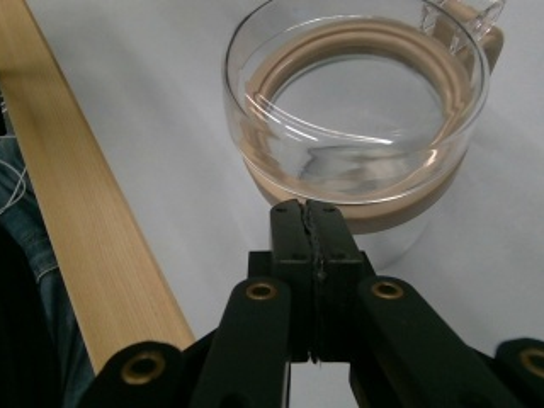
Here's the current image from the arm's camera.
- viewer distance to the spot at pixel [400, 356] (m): 0.055
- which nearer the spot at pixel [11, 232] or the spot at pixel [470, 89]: spot at pixel [470, 89]
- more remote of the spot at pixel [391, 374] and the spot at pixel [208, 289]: spot at pixel [208, 289]
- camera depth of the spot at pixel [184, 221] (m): 0.228
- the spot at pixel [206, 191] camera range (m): 0.232
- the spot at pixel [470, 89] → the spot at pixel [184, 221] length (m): 0.168
